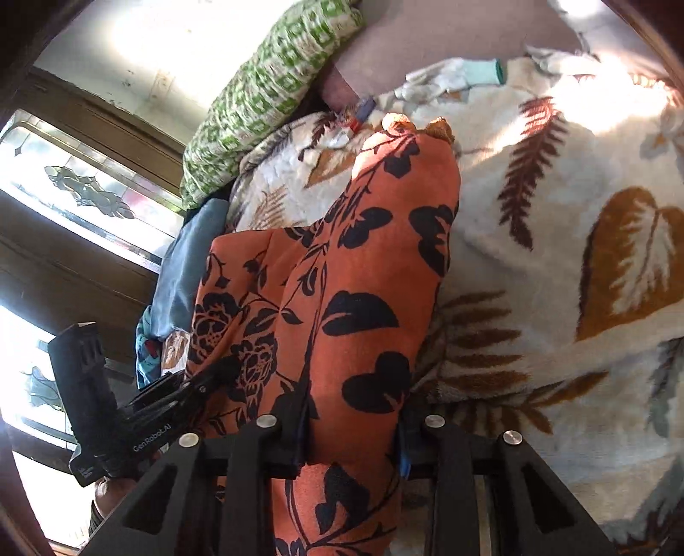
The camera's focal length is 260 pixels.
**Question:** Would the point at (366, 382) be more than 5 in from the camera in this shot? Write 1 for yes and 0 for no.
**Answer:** 0

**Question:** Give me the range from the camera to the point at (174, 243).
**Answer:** 62.8 cm

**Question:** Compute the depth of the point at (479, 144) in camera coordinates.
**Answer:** 22.9 cm

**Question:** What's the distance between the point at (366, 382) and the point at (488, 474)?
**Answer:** 5.2 cm

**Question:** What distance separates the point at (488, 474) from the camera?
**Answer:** 6.1 cm

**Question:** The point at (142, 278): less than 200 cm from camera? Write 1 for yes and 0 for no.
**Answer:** 1

